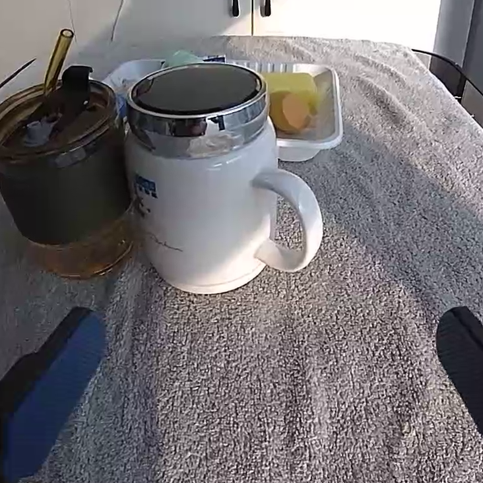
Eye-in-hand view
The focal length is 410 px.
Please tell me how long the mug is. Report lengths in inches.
5.4
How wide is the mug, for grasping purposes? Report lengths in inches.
3.2
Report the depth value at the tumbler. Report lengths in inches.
7.6
